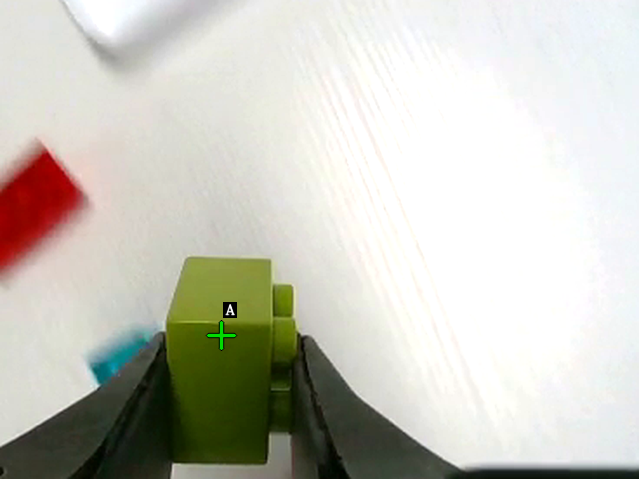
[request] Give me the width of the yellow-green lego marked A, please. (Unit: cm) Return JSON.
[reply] {"estimate_cm": 2.4}
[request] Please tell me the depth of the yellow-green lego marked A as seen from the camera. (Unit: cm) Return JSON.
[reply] {"estimate_cm": 12.3}
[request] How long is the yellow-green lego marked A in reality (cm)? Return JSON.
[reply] {"estimate_cm": 4.2}
